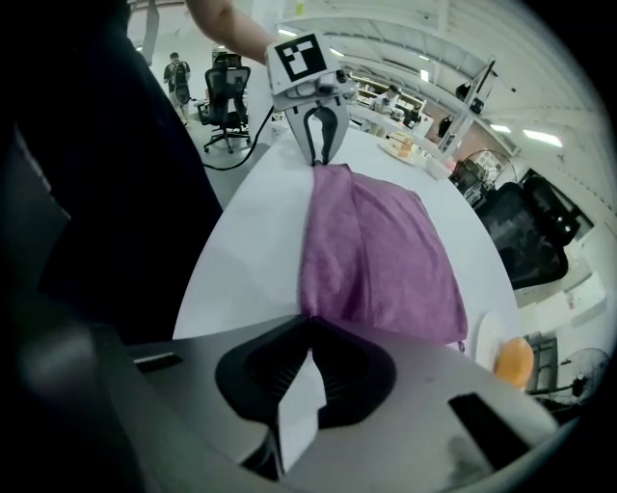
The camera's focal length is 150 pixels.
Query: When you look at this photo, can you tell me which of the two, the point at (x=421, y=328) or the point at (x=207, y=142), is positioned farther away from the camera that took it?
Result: the point at (x=207, y=142)
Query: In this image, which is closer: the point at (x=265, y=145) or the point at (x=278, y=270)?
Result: the point at (x=278, y=270)
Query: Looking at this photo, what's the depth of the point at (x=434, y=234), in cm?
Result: around 20.2 centimetres
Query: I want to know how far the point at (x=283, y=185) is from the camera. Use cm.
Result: around 20.2 centimetres
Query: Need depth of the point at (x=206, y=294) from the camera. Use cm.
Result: around 10.9 centimetres
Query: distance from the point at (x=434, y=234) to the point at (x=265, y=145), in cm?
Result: around 225.8 centimetres
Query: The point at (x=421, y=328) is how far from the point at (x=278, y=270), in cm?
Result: around 16.2 centimetres
